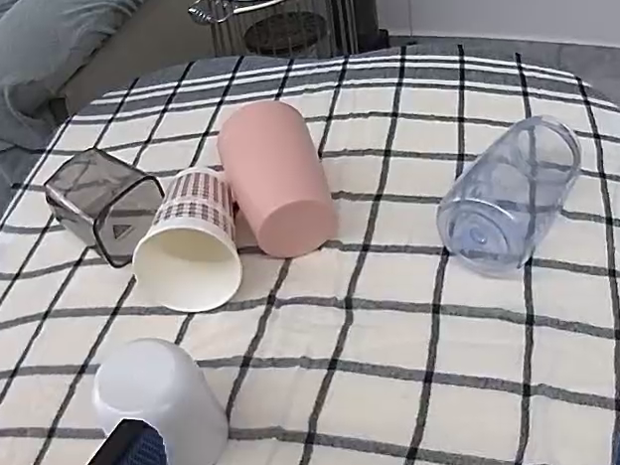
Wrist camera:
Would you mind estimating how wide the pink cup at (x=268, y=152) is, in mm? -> I'd estimate 64 millimeters.
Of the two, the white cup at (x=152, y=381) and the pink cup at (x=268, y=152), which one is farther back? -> The pink cup is the more distant one.
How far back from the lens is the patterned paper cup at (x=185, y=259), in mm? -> 389 millimeters from the camera.
